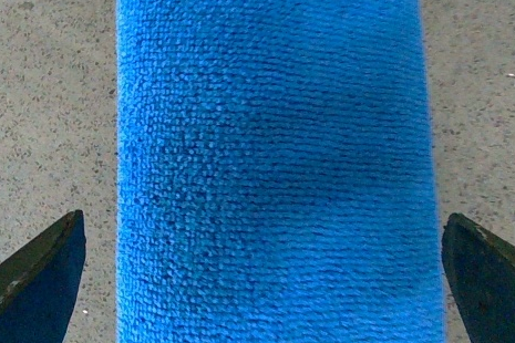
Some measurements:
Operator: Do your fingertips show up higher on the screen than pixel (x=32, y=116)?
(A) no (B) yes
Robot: A
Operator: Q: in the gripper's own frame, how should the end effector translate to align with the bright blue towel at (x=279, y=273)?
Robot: 7 millimetres to the right and 18 millimetres down.
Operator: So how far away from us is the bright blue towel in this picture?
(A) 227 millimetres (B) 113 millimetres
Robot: B
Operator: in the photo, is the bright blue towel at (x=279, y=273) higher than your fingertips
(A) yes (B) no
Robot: B
